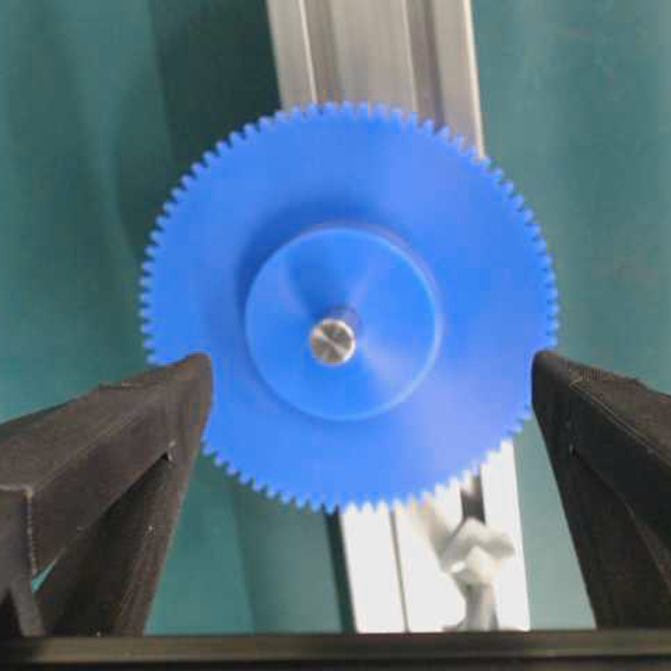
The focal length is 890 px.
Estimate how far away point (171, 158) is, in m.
0.306
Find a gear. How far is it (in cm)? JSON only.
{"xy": [427, 238], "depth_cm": 25.0}
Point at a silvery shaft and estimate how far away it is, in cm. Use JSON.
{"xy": [332, 340], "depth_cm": 23.2}
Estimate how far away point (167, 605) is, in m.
0.346
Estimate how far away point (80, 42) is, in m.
0.300
